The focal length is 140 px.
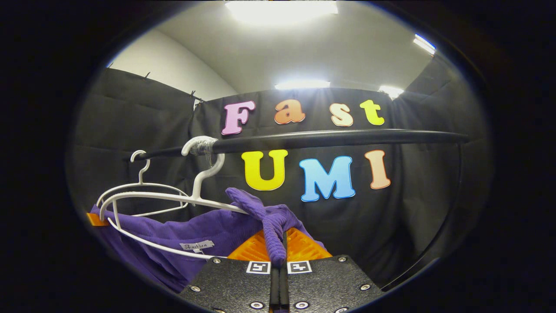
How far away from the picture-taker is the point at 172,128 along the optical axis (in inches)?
40.89

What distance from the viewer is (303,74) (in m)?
2.535

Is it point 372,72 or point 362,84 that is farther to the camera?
point 362,84

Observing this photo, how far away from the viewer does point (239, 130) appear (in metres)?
1.075

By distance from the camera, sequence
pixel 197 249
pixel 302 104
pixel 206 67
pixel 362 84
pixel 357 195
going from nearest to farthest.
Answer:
pixel 197 249 → pixel 357 195 → pixel 302 104 → pixel 206 67 → pixel 362 84

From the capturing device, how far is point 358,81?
241.9 cm

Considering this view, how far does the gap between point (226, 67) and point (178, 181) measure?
8.569 ft

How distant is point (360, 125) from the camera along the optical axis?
0.928 m

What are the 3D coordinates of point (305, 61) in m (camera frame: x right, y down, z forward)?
(0.514, -2.195, 2.052)

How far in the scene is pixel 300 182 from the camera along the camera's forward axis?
89.7 centimetres

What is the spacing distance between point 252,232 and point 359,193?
0.885 m

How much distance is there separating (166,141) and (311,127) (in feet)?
4.233

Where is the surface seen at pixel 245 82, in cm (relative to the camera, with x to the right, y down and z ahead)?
(-80.4, -209.7, 278.8)

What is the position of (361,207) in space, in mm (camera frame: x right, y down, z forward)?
(559, 367, 780)

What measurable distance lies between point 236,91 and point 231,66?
1.062m

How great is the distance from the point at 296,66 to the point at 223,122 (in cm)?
228.4

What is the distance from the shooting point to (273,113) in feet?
3.507

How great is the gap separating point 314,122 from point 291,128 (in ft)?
0.609

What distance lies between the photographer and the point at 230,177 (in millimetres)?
983

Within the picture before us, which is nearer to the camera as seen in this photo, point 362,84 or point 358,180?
point 358,180

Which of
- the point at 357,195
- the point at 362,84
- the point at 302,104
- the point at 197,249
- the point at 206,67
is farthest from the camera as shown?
the point at 362,84

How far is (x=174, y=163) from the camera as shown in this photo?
0.997m

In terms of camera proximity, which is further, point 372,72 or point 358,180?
point 372,72
